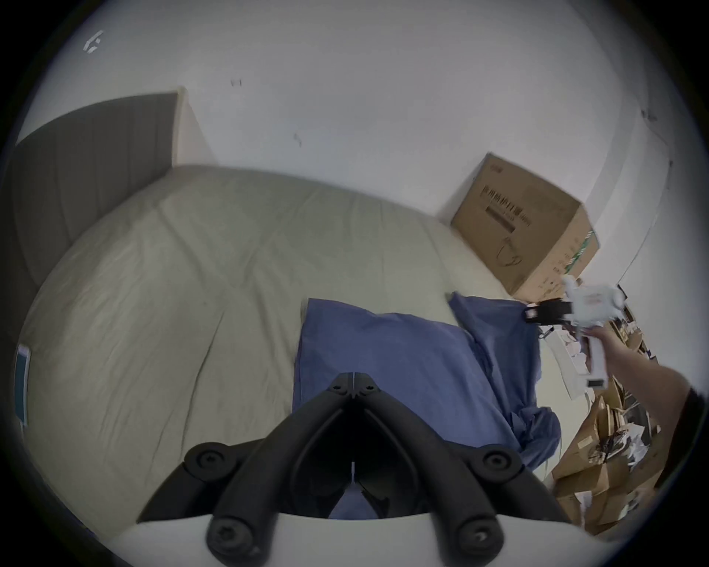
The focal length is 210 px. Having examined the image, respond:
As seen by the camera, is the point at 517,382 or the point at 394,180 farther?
the point at 394,180

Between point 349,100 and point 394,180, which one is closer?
point 349,100

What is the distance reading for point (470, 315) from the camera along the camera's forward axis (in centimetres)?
44.1

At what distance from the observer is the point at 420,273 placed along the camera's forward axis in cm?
54.6

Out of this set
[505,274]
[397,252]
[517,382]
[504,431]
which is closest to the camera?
[504,431]

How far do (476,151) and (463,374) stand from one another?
3.614 feet

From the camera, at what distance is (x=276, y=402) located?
216 mm

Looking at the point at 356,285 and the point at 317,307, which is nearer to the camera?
the point at 317,307

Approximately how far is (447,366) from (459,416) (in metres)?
0.093

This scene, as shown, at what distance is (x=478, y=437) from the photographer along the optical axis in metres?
0.240

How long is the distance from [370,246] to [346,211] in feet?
0.662

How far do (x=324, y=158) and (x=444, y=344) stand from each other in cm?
86.2

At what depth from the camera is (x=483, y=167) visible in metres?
0.889

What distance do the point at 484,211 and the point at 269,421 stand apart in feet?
3.791

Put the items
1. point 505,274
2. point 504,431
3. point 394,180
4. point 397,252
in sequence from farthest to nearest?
point 394,180, point 505,274, point 397,252, point 504,431

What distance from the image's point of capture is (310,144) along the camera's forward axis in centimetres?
75.9

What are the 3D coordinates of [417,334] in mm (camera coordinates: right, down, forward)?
(115, 92, 365)

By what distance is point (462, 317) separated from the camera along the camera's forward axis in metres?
0.449

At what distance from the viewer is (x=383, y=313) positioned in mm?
389

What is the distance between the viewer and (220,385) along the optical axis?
0.661 feet

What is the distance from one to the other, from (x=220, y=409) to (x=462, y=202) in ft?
4.316

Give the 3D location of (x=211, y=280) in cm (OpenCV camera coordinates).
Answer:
(-24.3, -0.6, 30.1)

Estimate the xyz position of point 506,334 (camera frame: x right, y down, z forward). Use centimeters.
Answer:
(34.6, 11.4, 38.9)
